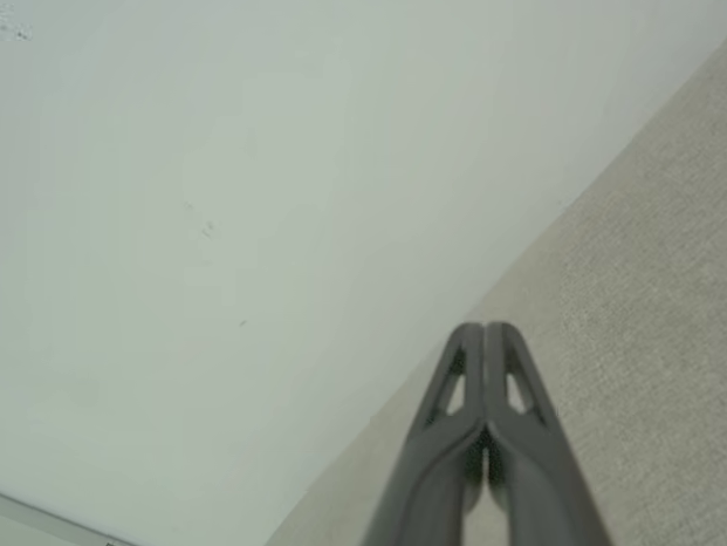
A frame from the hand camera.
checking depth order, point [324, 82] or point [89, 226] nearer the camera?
Point [324, 82].

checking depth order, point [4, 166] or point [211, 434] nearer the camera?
Point [4, 166].

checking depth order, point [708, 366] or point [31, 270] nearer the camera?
Point [708, 366].

